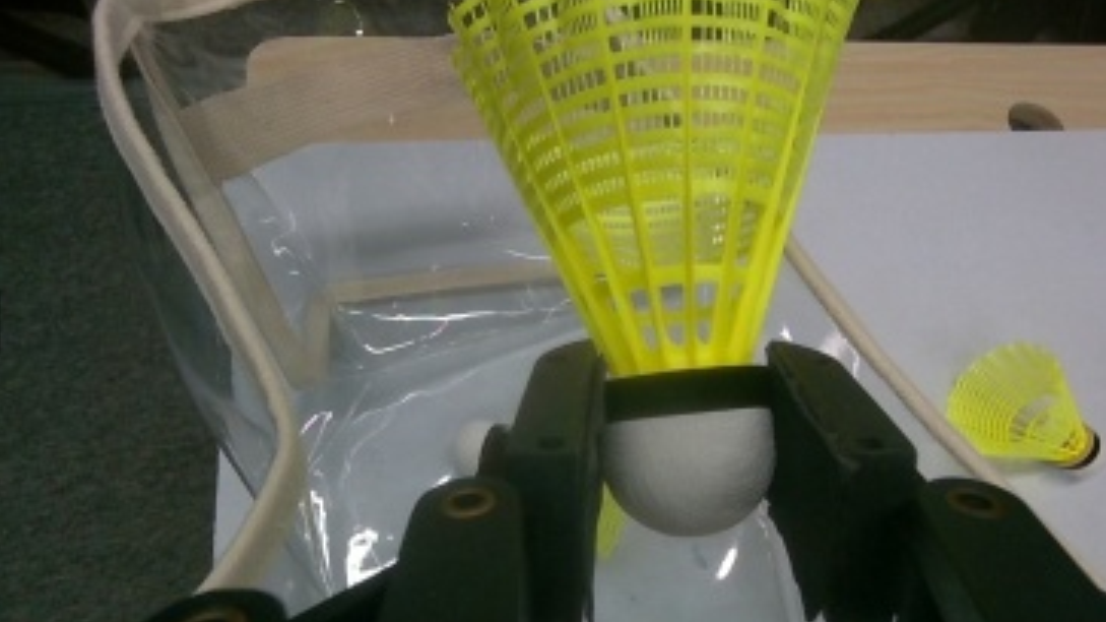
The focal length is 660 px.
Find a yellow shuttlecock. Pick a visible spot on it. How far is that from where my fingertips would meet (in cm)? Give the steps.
Where the fingertips would meet: pixel (679, 394), depth ≈ 11.2 cm
Yellow shuttlecock: pixel (1010, 407), depth ≈ 34.7 cm
Forward = object depth − fingertip depth = 34.7 − 11.2 = 23.5 cm
Right of the fingertips ≈ 19.8 cm
Down from the fingertips ≈ 2.1 cm
Distance = √(forward² + right² + down²) = √(23.5² + 19.8² + 2.1²) = 30.8 cm
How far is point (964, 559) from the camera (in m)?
0.062
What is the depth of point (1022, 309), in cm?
40.2
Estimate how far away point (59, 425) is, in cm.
94.3
